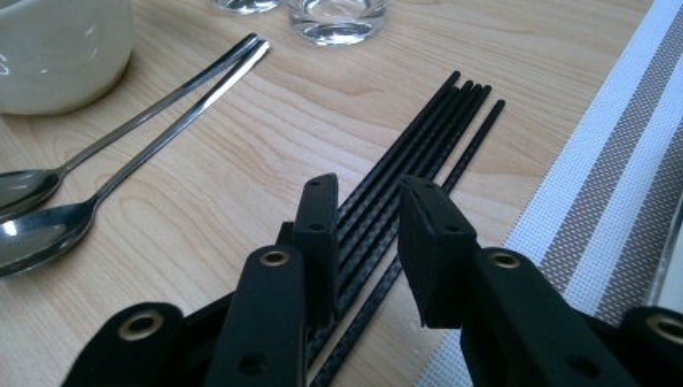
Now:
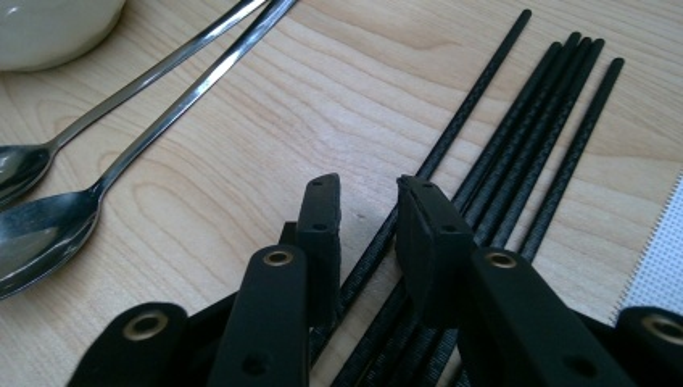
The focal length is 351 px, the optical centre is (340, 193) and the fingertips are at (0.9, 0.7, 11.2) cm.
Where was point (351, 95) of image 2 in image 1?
[293, 130]
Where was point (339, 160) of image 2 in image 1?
[278, 179]
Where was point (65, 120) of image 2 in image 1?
[74, 151]
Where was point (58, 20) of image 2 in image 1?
[75, 77]
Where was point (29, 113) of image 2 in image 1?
[47, 146]
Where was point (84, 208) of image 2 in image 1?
[81, 215]
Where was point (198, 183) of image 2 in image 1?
[171, 196]
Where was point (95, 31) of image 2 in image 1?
[103, 84]
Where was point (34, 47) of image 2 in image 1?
[56, 97]
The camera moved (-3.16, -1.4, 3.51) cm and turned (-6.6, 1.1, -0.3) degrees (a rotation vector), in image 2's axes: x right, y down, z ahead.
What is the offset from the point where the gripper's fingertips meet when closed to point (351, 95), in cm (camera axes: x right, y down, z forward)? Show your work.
Same point in image 1: (293, 130)
Lens distortion: small
With the camera's turn undone = (293, 130) rotated by (6.6, -1.1, 0.3) degrees = (285, 87)
Shift in x = 285 - 351 = -66 px
Pixels from centre = 285 - 340 = -55 px
Depth = (focal length × move right - pixels from centre × move ahead) / shift = (351 × (-3.16) - (-55) × 3.51) / (-66) = (-1109.16 - (-193.05)) / (-66) = -916.11 / (-66) = 13.9 cm
Right of the camera = (x - centre x) × depth / focal length = (351 - 340) × 13.9 / 351 = 0.4 cm
Down from the camera = (y - centre y) × depth / focal length = (95 - 193) × 13.9 / 351 = -3.9 cm
Offset = (right, down, depth) - fingertips = (0.4, -3.9, 13.9) - (0.9, 0.7, 11.2) = (-0.5, -4.6, 2.7) cm
Between the fingers? no
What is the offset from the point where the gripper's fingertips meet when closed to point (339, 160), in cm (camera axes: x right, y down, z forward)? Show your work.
Same point in image 1: (278, 179)
Lens distortion: small
With the camera's turn undone = (278, 179) rotated by (6.6, -1.1, 0.3) degrees = (270, 138)
Shift in x = 270 - 339 = -69 px
Pixels from centre = 270 - 340 = -70 px
Depth = (focal length × move right - pixels from centre × move ahead) / shift = (351 × (-3.16) - (-70) × 3.51) / (-69) = (-1109.16 - (-245.7)) / (-69) = -863.46 / (-69) = 12.5 cm
Right of the camera = (x - centre x) × depth / focal length = (339 - 340) × 12.5 / 351 = 0.0 cm
Down from the camera = (y - centre y) × depth / focal length = (160 - 193) × 12.5 / 351 = -1.2 cm
Offset = (right, down, depth) - fingertips = (0.0, -1.2, 12.5) - (0.9, 0.7, 11.2) = (-0.9, -1.9, 1.3) cm
Between the fingers? no
